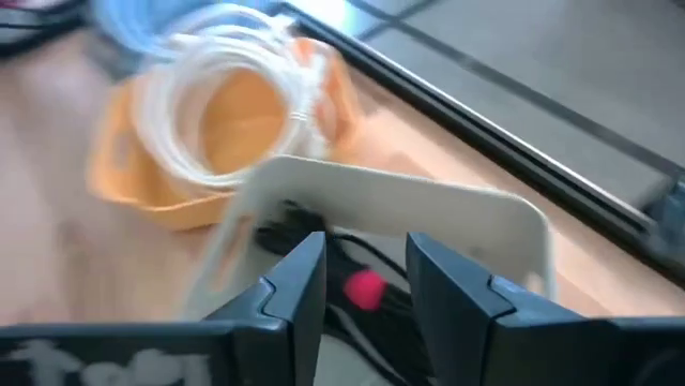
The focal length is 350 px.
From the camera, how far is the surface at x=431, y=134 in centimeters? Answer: I'd estimate 35.1 centimetres.
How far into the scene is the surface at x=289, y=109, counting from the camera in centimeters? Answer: It's about 27.4 centimetres away.
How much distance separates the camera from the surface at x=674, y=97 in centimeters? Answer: About 137.1 centimetres from the camera.
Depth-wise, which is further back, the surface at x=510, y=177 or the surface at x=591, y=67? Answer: My answer is the surface at x=591, y=67.
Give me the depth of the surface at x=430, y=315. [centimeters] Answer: Its depth is about 9.3 centimetres.
